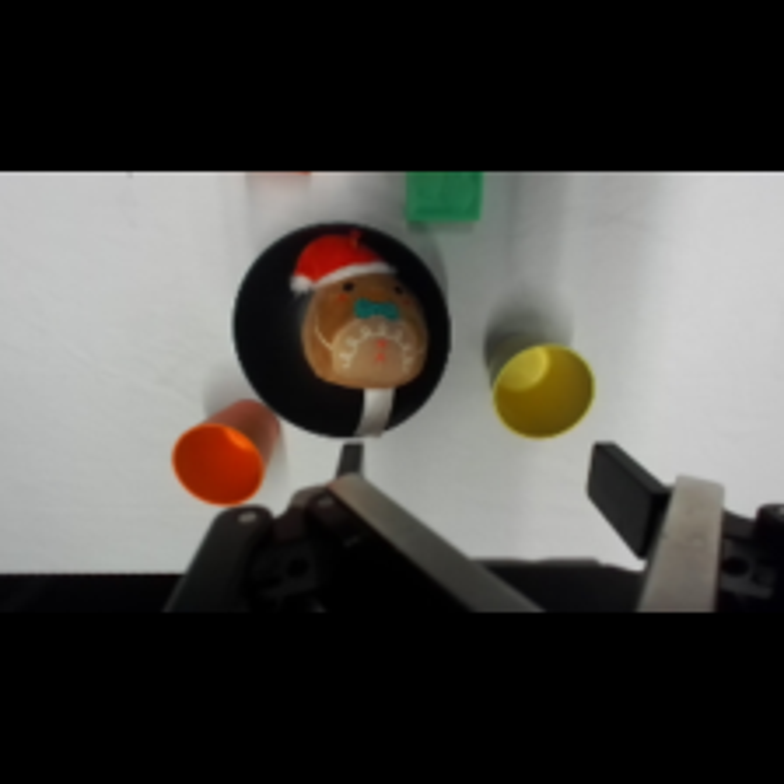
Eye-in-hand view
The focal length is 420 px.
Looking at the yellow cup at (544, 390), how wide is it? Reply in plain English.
Approximately 8.8 centimeters.
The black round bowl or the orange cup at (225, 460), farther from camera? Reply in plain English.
The orange cup, I'd say.
